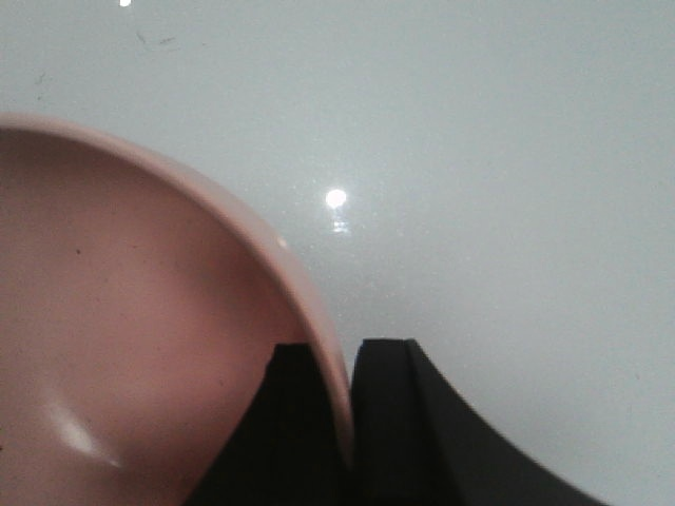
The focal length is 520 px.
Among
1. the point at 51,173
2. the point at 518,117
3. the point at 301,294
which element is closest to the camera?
the point at 51,173

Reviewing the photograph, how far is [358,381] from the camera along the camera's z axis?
9.8 cm

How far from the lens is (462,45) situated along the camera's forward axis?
0.297 meters

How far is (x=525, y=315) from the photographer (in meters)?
0.223

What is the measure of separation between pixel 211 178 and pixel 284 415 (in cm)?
22.3

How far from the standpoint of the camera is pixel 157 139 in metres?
0.316

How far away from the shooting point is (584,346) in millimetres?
213

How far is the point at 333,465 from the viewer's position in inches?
2.99

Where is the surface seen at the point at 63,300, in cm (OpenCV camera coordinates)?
(-7.7, 1.7, 14.9)

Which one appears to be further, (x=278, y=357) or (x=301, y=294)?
(x=301, y=294)

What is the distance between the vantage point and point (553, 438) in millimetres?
201

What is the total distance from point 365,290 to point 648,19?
0.211 metres

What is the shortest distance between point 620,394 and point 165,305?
0.568ft

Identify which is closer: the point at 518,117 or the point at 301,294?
the point at 301,294

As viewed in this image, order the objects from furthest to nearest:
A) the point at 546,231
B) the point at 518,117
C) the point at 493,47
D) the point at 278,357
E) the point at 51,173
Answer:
the point at 493,47
the point at 518,117
the point at 546,231
the point at 51,173
the point at 278,357

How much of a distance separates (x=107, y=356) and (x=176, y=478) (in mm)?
39

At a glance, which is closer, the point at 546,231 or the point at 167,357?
the point at 167,357

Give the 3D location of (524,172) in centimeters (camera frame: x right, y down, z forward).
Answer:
(9.2, -3.3, 25.3)

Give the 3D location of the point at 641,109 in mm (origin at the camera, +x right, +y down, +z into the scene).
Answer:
(149, -64, 255)

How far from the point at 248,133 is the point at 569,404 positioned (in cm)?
21.3

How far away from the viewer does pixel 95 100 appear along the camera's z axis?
0.345 metres

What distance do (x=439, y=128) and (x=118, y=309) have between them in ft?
0.620

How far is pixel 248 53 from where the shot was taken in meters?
0.333
